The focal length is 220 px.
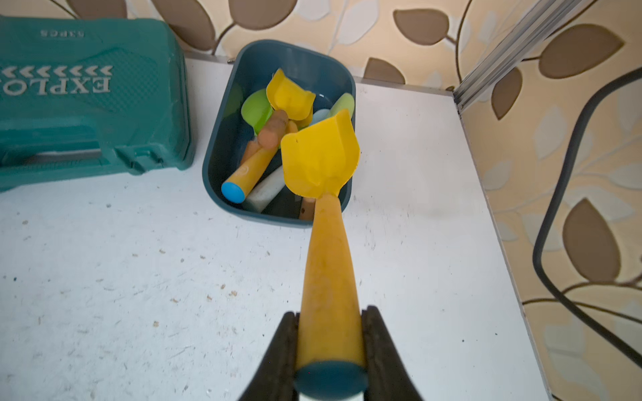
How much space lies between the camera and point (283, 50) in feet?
1.039

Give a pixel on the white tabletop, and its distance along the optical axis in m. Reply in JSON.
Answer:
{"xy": [138, 295], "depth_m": 0.242}

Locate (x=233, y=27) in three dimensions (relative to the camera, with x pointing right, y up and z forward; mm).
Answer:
(-139, 235, 334)

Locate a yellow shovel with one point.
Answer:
(326, 235)

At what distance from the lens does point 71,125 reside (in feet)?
0.755

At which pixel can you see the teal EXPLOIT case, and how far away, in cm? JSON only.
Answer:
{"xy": [87, 104], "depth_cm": 24.0}

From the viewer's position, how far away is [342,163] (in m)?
0.175

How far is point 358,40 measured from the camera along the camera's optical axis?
0.368 metres

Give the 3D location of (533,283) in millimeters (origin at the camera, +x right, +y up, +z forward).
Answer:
(349, -137, 378)

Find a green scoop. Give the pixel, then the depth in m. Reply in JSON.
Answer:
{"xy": [255, 110], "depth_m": 0.319}

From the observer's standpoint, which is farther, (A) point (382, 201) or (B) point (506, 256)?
(B) point (506, 256)

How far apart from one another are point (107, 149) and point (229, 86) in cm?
14.2

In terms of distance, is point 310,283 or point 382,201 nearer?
point 310,283

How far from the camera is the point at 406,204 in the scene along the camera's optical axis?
370 mm

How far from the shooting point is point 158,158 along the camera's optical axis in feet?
0.861

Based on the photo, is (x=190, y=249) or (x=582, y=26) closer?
(x=190, y=249)

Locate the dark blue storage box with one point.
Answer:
[263, 218]

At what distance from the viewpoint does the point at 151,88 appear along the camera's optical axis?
0.265 meters

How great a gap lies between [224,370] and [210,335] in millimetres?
37

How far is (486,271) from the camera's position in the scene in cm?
36.5

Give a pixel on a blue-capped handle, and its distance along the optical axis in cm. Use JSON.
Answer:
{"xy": [248, 170], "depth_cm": 25.8}

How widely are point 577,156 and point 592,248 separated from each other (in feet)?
0.403

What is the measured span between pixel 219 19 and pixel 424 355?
519 mm
